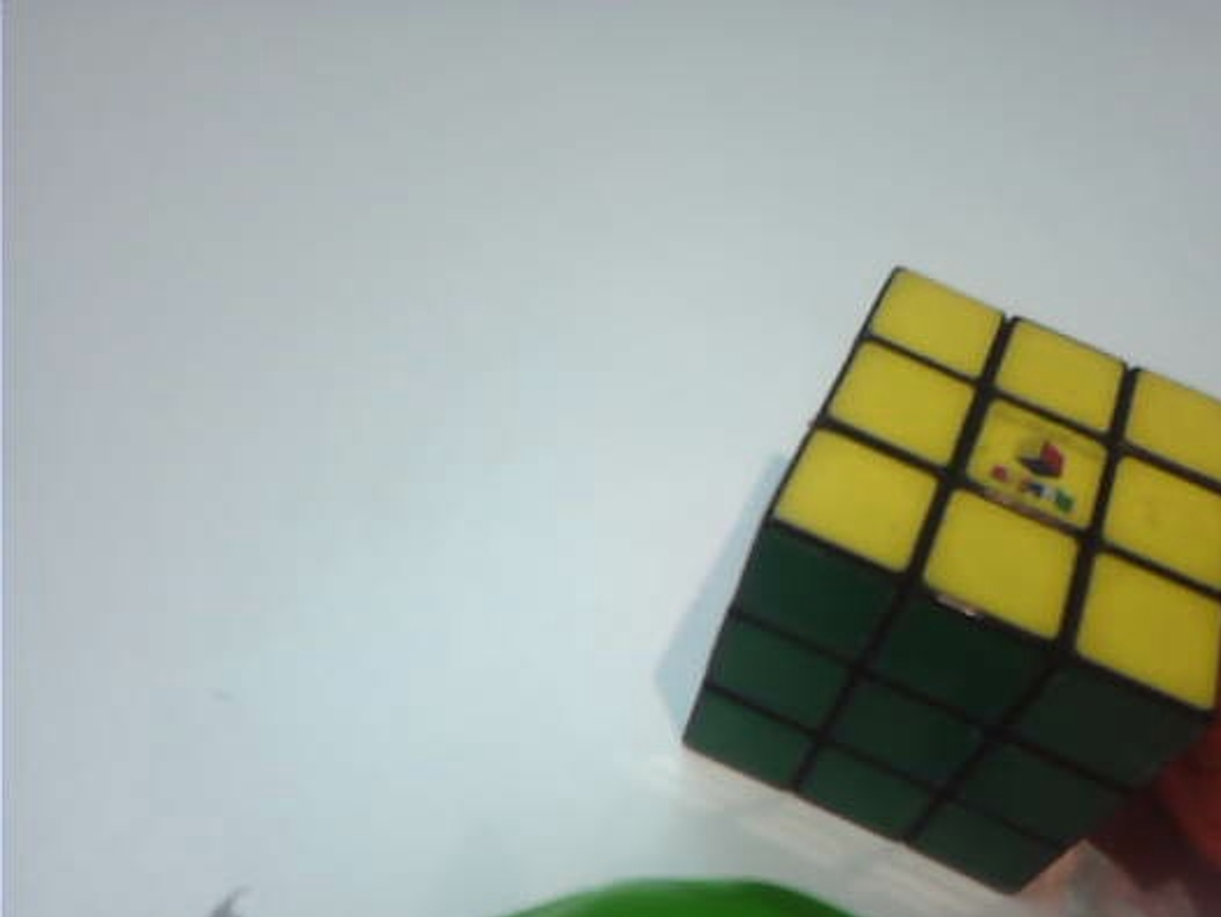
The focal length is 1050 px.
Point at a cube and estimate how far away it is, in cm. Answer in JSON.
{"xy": [966, 651], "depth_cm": 12.4}
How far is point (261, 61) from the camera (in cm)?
24.4
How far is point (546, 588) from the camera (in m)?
0.177
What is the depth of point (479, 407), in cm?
19.8
